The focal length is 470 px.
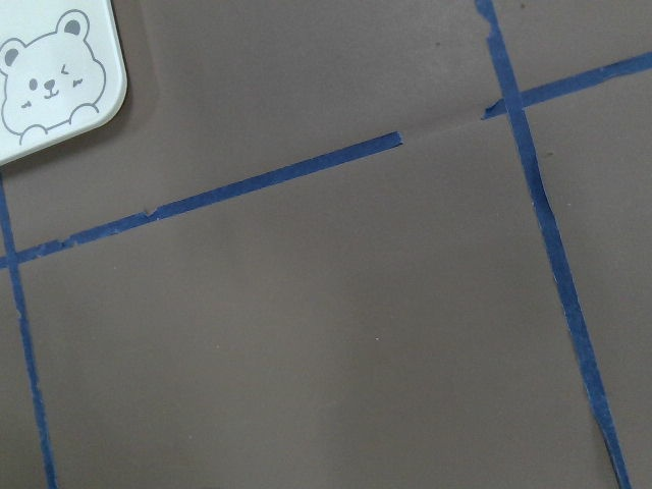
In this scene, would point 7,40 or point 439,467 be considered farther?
point 7,40

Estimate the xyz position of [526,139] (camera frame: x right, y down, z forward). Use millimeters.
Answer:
(123, -64, 291)

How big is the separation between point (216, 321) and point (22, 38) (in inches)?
11.29

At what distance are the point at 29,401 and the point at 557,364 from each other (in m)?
0.39

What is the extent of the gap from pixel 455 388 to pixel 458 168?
140 millimetres

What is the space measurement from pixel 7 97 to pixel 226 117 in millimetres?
199

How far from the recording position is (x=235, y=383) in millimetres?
333

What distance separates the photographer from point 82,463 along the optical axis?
361 mm

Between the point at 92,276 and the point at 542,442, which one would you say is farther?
the point at 92,276

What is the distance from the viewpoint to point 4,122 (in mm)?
386

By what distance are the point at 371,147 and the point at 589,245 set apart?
14.7 centimetres

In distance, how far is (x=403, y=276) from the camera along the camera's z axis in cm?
30.7

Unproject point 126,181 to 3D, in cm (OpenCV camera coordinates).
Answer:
(-15.3, -4.7, 35.9)

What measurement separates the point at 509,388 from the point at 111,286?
0.956 ft

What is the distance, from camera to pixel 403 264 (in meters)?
0.31

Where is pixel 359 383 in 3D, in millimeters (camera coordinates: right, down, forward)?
(21, 93, 312)

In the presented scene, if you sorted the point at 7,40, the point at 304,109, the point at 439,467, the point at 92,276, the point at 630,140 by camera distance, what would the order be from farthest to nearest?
the point at 7,40 > the point at 92,276 > the point at 304,109 > the point at 439,467 > the point at 630,140

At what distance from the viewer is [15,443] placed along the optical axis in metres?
0.38

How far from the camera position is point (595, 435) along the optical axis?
0.28 m

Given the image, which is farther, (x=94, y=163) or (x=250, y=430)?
(x=94, y=163)

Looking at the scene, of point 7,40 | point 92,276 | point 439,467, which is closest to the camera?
point 439,467

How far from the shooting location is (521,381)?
0.945 feet

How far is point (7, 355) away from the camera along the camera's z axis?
382 mm
